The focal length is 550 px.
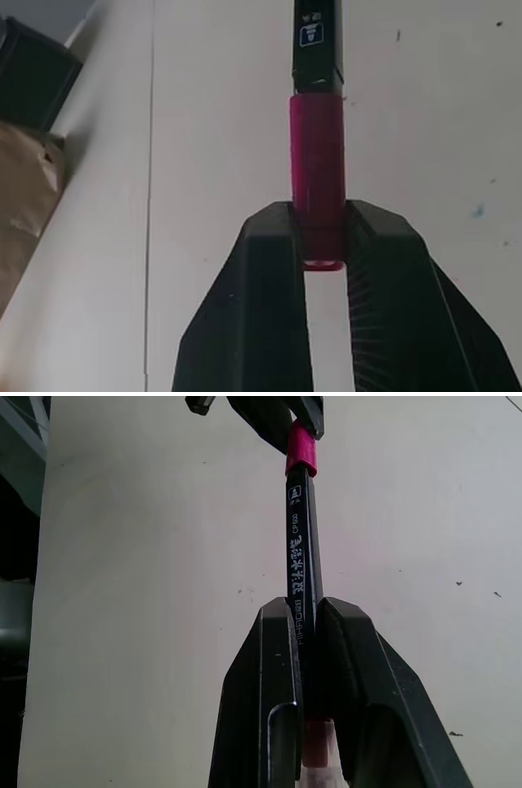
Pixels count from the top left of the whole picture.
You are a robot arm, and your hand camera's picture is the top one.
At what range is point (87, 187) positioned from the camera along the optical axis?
433 millimetres

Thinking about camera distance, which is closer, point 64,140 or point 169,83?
point 169,83

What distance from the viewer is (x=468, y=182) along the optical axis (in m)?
0.171

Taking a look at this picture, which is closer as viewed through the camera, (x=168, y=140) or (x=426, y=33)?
(x=426, y=33)

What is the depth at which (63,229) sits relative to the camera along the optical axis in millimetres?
441

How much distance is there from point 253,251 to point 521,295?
0.334 feet

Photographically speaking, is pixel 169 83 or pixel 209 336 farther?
pixel 169 83

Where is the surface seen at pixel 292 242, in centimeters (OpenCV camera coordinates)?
(0.4, 0.6, 7.7)

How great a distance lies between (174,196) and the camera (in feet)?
1.034

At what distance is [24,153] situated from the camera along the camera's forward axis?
46.2 cm

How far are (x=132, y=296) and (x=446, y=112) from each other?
0.663 feet

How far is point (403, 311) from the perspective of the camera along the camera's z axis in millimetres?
68

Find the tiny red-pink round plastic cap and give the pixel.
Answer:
(315, 181)

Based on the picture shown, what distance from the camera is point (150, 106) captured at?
395 millimetres

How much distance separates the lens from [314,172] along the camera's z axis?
10.0cm

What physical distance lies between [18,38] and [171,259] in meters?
0.367

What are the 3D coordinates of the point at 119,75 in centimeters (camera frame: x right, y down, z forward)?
(-12.2, -10.5, 47.3)

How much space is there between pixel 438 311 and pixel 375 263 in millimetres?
10
